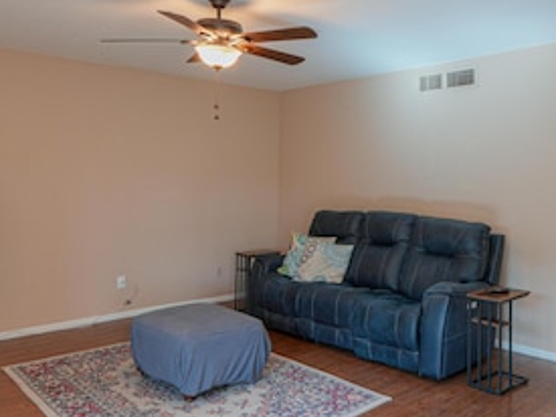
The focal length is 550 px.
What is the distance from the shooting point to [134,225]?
5.69m

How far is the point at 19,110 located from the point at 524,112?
4256 millimetres

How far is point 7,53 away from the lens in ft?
16.1

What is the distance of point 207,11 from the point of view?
3581 mm

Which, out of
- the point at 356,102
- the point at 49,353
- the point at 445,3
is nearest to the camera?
the point at 445,3

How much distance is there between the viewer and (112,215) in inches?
219

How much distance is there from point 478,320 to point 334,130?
2.80 m

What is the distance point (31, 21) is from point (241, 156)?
2845 mm

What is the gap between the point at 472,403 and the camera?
338cm

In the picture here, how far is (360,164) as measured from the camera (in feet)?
18.5

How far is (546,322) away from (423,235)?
1.16 m

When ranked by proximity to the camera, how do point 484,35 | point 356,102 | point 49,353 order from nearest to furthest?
point 484,35, point 49,353, point 356,102

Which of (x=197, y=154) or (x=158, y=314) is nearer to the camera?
(x=158, y=314)

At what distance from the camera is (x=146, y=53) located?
4860 mm

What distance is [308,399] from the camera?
3.53 metres

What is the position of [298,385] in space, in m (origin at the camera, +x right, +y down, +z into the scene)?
(0.16, 1.16, 3.76)

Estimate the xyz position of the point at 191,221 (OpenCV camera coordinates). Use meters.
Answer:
(-0.88, 0.12, 6.08)

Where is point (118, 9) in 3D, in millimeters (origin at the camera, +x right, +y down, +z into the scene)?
(-999, -1286, 3603)

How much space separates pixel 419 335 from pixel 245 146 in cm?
337

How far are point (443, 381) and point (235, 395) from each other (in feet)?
4.61

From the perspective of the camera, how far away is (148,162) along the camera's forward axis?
575cm

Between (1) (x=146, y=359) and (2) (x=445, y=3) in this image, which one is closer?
(2) (x=445, y=3)

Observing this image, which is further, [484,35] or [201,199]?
[201,199]
